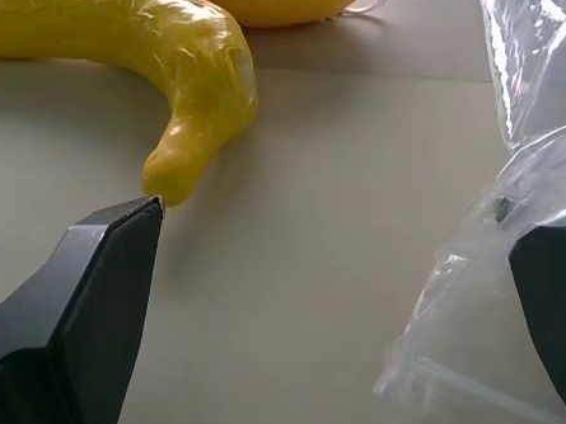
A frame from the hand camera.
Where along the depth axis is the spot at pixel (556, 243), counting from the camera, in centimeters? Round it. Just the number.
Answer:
8
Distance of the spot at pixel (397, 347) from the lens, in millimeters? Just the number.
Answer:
96
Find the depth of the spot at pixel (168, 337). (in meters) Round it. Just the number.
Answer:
0.10
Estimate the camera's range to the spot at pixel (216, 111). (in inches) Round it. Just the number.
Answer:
5
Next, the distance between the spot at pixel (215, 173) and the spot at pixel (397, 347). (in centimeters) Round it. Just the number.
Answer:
7
